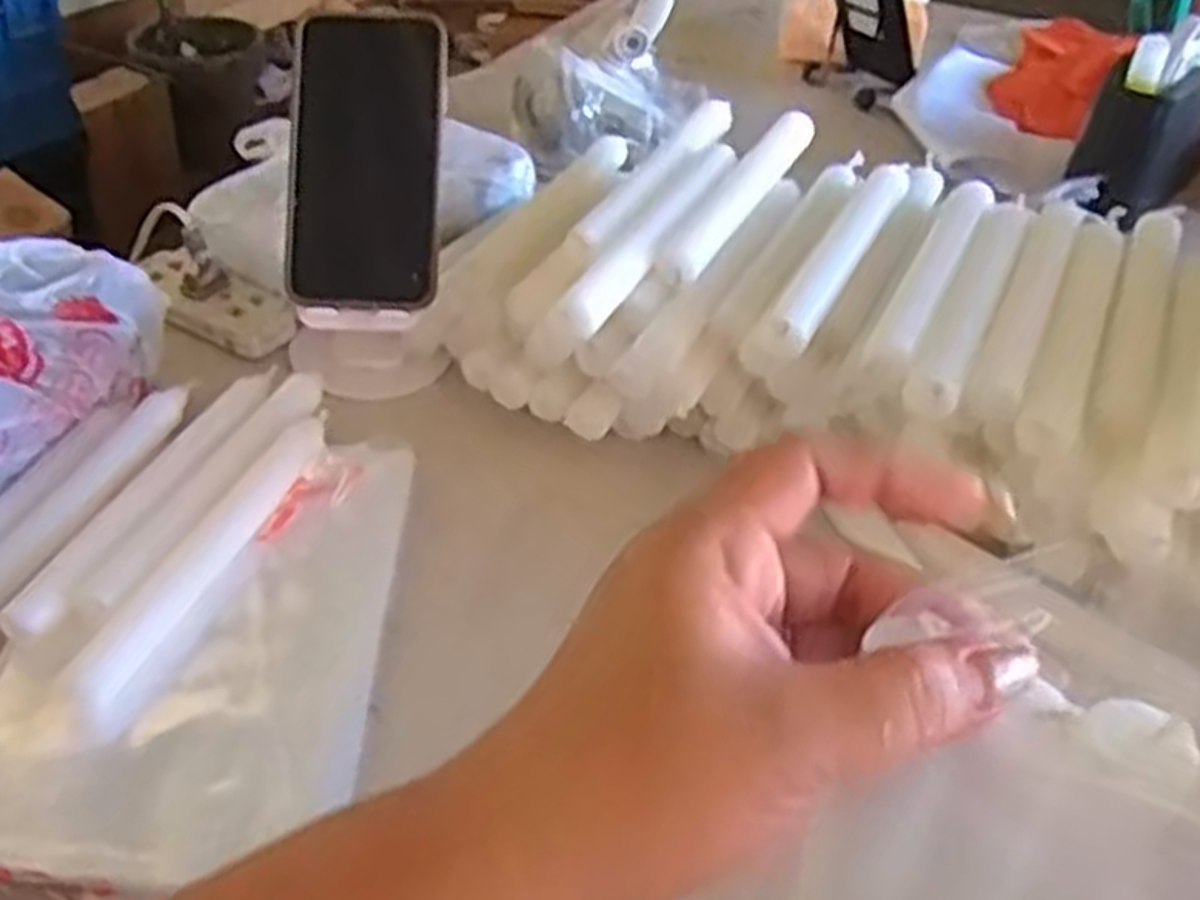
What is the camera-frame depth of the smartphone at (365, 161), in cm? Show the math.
Opposite edges: (373, 11), (359, 312)
Real size parallel to the image plane: about 15.8 cm
Size in the image = sqrt((373 - 359)^2 + (312 - 11)^2) = 301 px
Focal length: about 1220 px
Depth = focal length * real size / size in the image = 1220 * 15.8 / 301 = 64.0 cm
